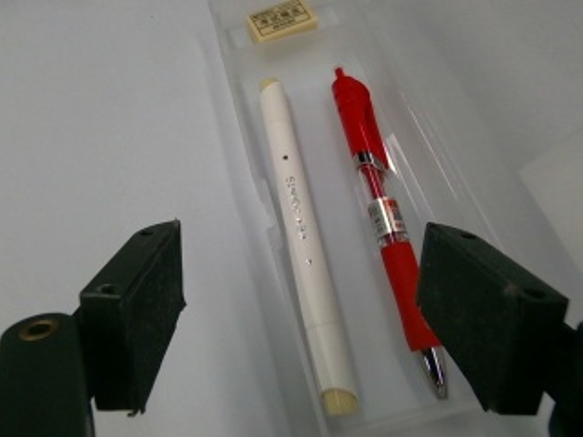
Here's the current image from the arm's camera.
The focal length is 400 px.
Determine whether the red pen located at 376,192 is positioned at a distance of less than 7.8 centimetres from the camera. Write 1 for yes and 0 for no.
0
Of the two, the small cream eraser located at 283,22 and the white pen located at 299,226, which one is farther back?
the small cream eraser
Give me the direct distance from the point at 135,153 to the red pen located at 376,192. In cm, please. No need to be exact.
11 centimetres
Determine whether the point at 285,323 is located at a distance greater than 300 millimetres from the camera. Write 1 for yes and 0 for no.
0
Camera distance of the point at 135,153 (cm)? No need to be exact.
19 centimetres
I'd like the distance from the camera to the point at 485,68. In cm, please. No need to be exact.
20 centimetres
